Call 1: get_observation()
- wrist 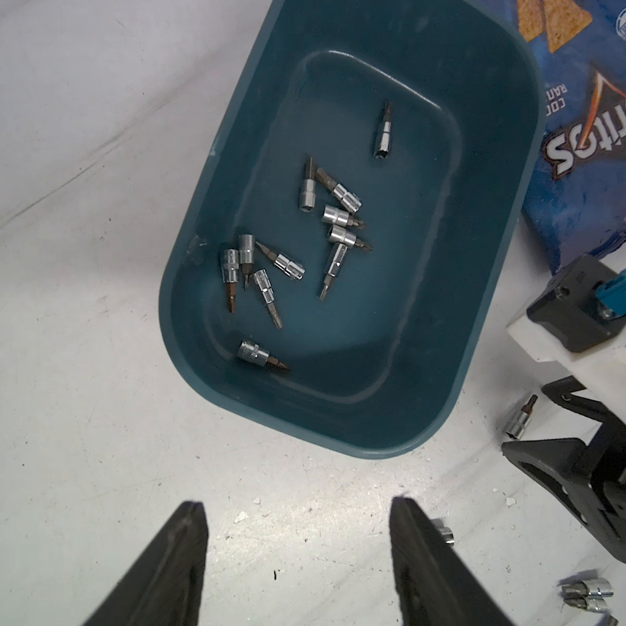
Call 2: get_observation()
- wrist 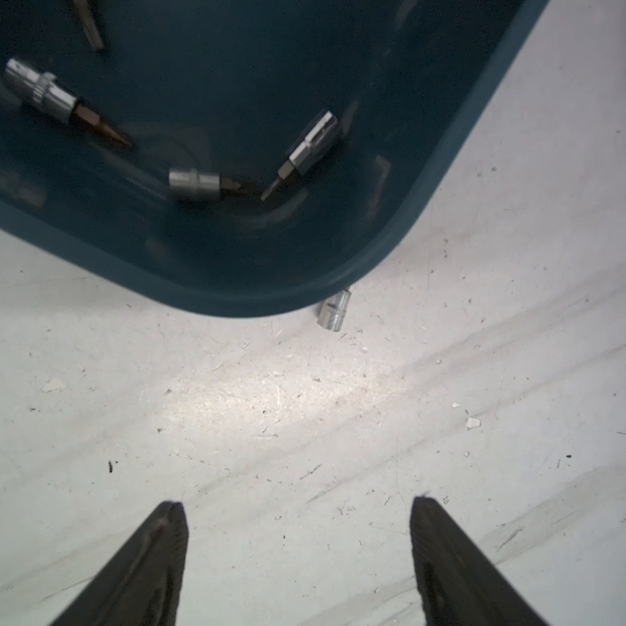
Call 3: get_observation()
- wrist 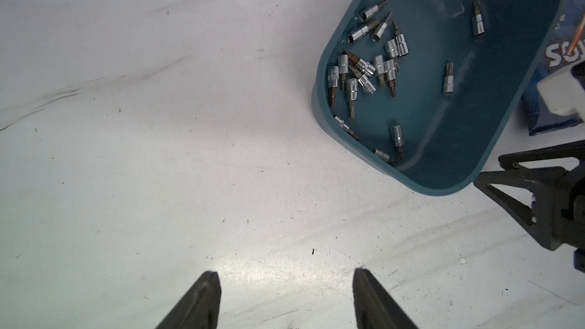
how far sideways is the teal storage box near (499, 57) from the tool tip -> Right: 9.3 inches.
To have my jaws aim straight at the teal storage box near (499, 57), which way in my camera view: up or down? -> Up.
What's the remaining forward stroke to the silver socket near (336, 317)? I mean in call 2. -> 3.1 inches.
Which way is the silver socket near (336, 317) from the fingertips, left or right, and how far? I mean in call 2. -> Right: 1.0 inches.
